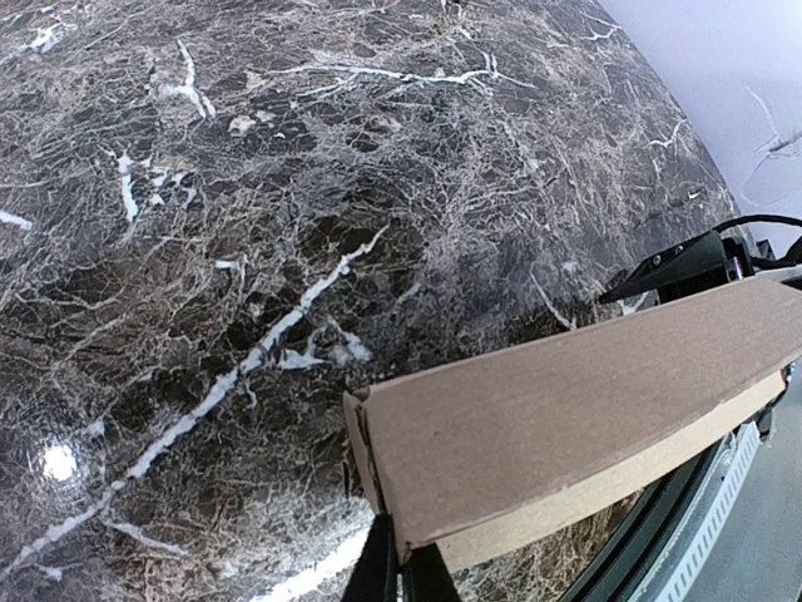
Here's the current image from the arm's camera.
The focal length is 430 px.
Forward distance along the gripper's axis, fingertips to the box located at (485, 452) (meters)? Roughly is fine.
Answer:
About 0.01 m along the axis.
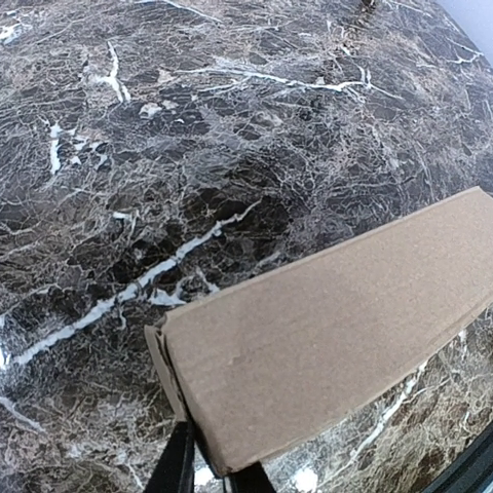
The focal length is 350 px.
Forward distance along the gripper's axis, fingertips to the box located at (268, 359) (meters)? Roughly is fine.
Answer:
About 0.01 m along the axis.
